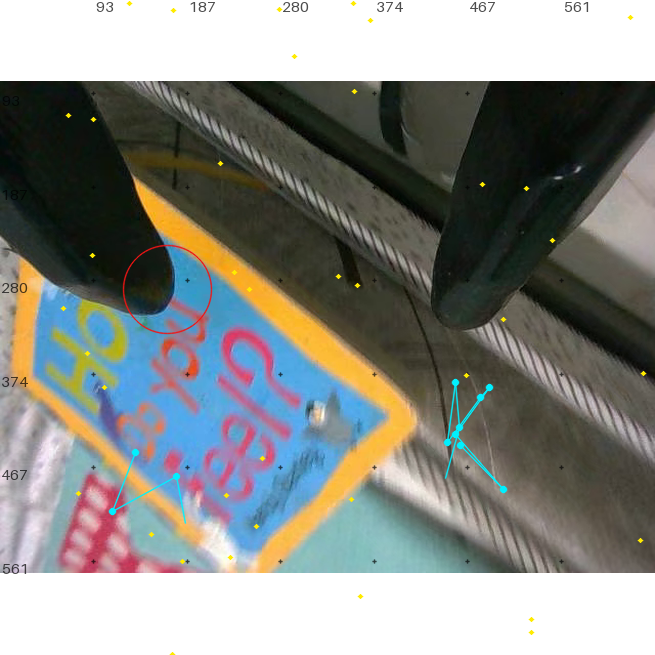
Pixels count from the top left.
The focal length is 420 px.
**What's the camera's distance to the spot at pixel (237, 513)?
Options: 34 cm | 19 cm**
19 cm

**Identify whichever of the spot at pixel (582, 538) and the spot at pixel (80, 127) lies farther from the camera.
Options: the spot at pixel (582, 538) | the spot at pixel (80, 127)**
the spot at pixel (582, 538)

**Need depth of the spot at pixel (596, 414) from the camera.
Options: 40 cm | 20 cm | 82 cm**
20 cm

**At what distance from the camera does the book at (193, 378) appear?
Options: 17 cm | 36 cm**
17 cm

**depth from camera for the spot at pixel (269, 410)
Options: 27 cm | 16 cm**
16 cm

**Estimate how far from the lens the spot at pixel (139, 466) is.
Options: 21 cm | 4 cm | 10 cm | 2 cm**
21 cm

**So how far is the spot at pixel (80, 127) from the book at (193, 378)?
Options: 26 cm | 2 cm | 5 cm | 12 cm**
12 cm

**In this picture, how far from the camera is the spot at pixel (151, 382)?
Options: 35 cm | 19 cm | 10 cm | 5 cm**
19 cm

